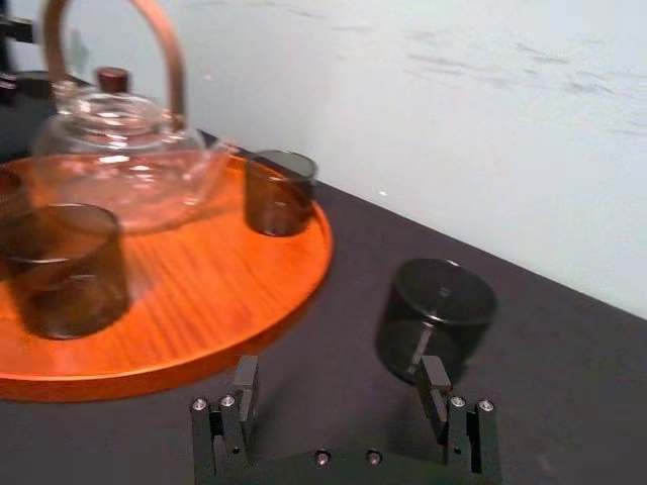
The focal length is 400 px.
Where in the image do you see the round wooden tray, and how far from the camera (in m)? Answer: <212, 293>, 0.29 metres
